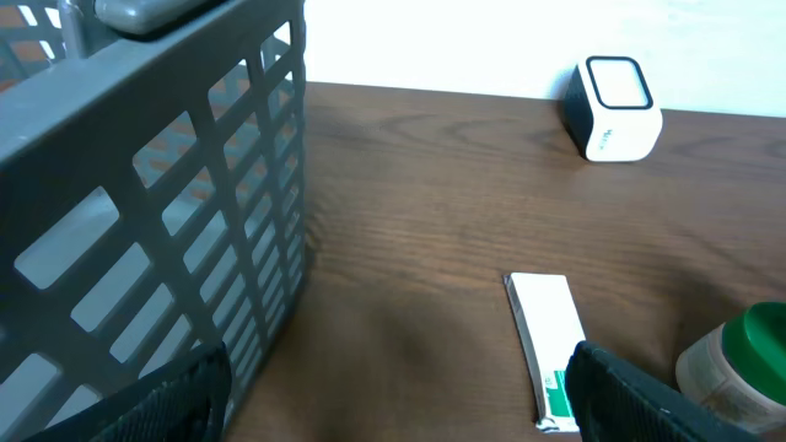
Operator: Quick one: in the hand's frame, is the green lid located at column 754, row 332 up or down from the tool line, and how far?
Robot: Move 10.4 cm down.
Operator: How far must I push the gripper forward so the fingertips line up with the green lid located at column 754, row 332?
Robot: Approx. 12.8 cm.
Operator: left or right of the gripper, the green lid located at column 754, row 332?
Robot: The green lid located at column 754, row 332? right.
